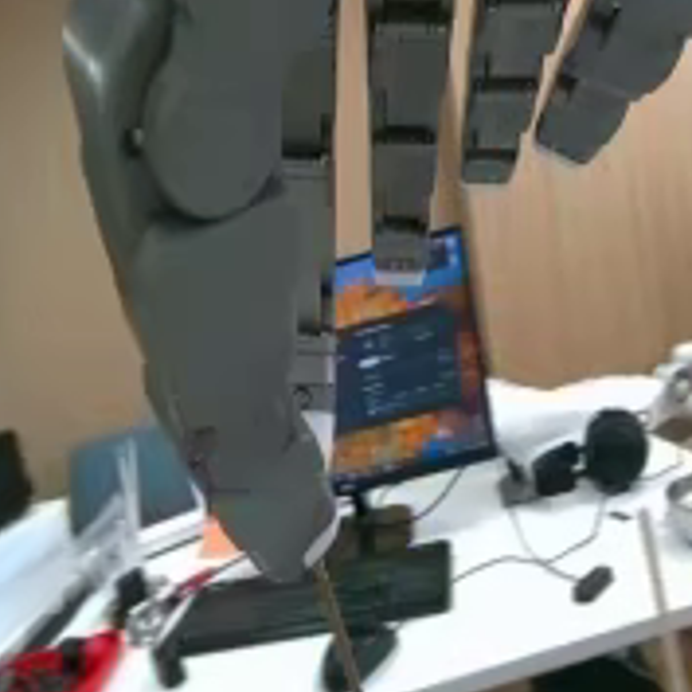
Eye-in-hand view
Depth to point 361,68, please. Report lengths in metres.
2.61 meters
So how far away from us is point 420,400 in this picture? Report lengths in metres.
0.96 meters
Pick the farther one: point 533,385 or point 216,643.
Point 533,385
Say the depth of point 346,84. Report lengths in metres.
2.62 meters
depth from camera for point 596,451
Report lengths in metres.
0.90 meters
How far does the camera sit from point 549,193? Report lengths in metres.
2.40 meters
